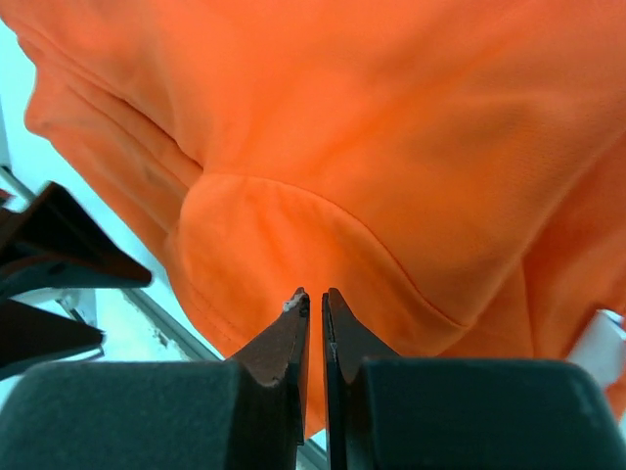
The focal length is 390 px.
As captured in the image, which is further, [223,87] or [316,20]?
[223,87]

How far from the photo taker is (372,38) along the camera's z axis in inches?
6.23

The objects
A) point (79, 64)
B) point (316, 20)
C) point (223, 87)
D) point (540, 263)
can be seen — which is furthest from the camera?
point (79, 64)

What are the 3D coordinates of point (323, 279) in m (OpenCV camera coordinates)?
(0.005, 0.019, 0.183)

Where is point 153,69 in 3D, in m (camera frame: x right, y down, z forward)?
(-0.098, -0.103, 0.238)

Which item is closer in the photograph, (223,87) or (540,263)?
(540,263)

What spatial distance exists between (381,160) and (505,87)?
50mm

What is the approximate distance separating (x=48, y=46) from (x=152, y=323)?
24.4 centimetres

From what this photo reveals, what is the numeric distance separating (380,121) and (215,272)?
12.5 centimetres

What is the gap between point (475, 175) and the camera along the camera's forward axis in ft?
0.453

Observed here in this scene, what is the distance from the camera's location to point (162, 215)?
277mm

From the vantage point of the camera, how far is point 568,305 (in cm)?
14.1

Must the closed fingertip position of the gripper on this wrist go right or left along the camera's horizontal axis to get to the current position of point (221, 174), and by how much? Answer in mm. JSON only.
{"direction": "left", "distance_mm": 48}

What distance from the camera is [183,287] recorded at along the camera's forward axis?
248mm

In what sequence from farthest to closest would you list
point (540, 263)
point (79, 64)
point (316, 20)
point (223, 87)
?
1. point (79, 64)
2. point (223, 87)
3. point (316, 20)
4. point (540, 263)

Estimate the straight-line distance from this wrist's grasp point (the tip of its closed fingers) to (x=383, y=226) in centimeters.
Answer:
4.3

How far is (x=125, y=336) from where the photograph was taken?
412 mm

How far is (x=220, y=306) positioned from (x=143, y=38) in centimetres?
16.9

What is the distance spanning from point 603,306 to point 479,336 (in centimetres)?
4.4

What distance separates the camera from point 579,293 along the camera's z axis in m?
0.138

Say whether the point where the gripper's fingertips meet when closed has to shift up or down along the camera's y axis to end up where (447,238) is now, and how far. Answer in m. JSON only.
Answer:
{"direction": "up", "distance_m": 0.023}

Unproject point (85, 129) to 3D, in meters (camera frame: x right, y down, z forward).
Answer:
(-0.181, -0.086, 0.310)

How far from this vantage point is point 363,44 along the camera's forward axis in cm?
16.1

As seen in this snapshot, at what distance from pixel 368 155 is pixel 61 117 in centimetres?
29.0

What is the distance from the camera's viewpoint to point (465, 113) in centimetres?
13.8

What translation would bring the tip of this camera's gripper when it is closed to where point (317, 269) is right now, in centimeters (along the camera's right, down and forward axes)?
(0.4, -0.9, 3.5)

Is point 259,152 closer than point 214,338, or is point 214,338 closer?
point 259,152
